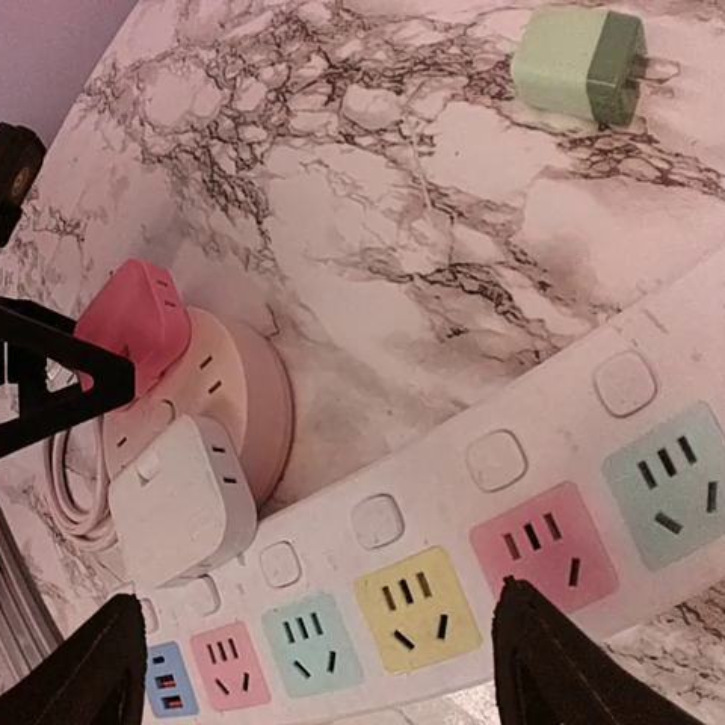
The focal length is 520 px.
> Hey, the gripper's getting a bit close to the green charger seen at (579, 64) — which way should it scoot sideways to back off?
Left.
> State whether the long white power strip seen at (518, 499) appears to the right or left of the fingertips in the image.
Right.
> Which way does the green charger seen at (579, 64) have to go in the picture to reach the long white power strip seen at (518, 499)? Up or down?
Down.
